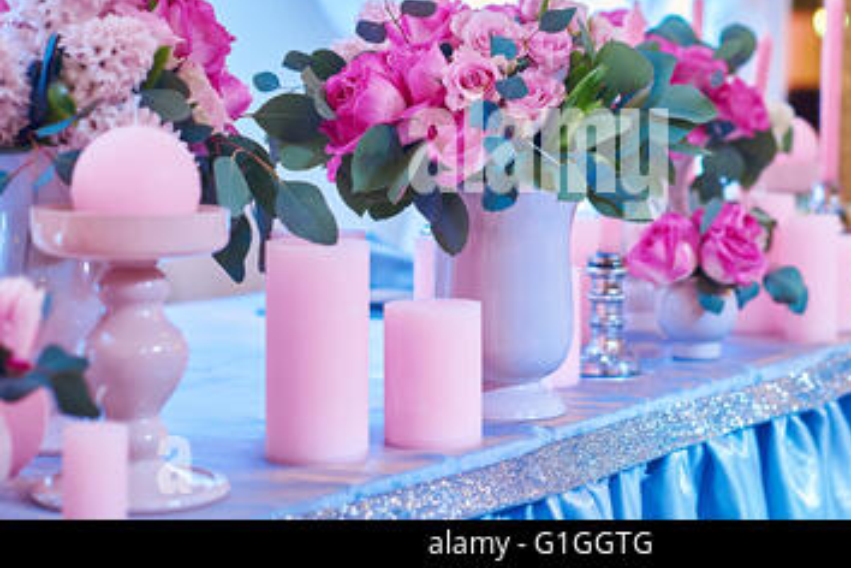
In terms of distance to the camera, between the flower arrangement at column 481, row 107 and the silver faceted candle holder at column 606, row 321 the larger belongs to the silver faceted candle holder.
The Euclidean distance from the spot at column 594, row 143 to the spot at column 219, row 145 measures 0.9 feet.
Out of the spot at column 604, row 99 and the white cake stand, the one further from the camera is the spot at column 604, row 99.
The spot at column 739, row 456 appears at a camera distance of 6.3 feet.
Measured in 3D, the distance from the white vase at column 518, row 299 to the white cake stand at column 135, row 342 is 1.2 feet.
The distance from the camera to the white vase at column 518, row 299 is 5.5 feet.
The range from the camera to the spot at column 594, row 143 is 5.4 feet.
Relative to the camera, the spot at column 219, row 145 sits at a depth of 5.1 feet.
